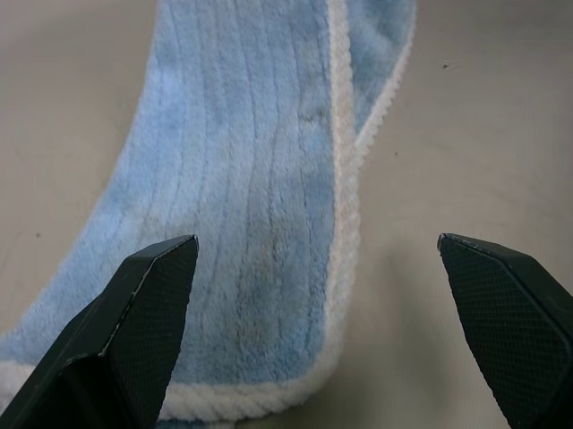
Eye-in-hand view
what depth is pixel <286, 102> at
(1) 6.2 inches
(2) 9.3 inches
1
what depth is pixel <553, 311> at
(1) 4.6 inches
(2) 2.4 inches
2
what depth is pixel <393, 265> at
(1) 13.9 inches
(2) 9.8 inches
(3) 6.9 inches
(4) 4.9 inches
4
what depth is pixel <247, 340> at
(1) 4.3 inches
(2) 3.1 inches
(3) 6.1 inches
1
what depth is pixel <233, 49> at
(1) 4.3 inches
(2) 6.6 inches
2
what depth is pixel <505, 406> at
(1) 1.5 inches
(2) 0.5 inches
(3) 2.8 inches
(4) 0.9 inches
3
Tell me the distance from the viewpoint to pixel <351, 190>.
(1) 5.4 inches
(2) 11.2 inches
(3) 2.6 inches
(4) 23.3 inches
1
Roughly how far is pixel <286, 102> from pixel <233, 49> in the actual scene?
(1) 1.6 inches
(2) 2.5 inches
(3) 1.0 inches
1
